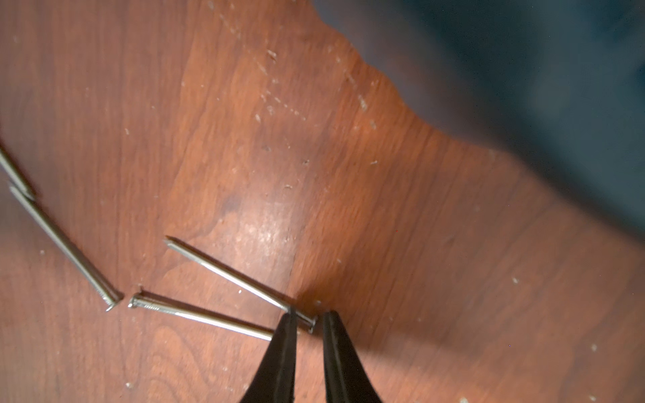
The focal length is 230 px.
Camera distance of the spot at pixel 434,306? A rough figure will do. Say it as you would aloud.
Nine centimetres
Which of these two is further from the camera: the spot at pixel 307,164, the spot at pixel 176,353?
The spot at pixel 176,353
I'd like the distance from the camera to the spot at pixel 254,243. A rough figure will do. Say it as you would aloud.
Ten centimetres
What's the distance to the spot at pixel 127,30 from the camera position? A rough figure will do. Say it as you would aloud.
Eight centimetres
